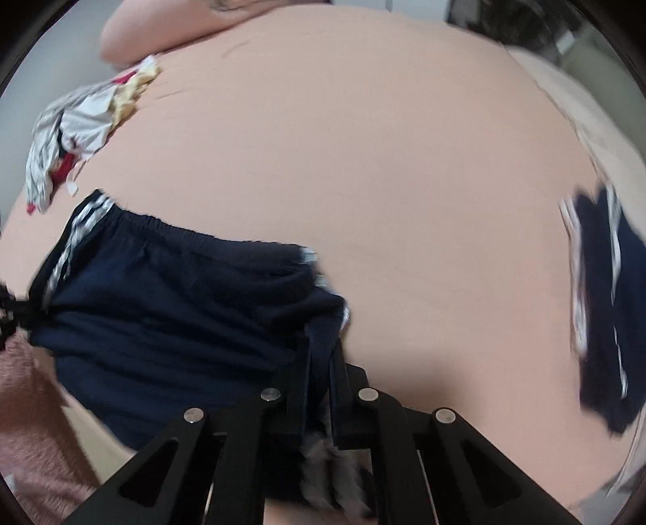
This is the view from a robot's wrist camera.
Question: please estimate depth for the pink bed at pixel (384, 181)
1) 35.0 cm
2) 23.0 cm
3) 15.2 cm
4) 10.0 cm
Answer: 2

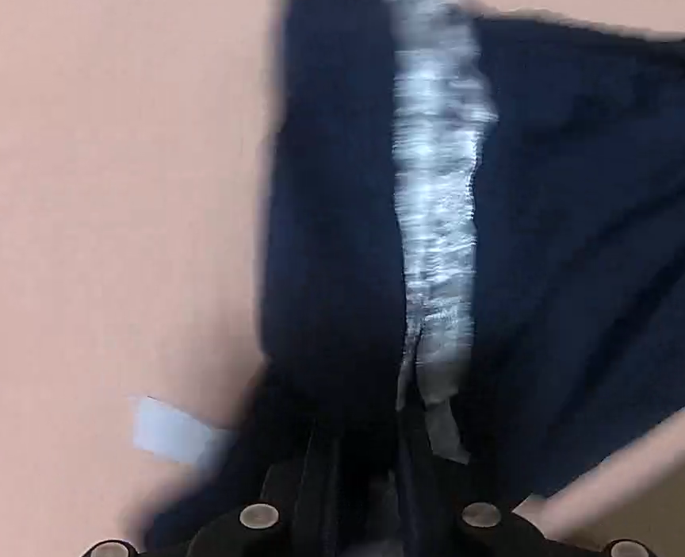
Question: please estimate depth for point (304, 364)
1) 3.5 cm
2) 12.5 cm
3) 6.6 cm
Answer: 2

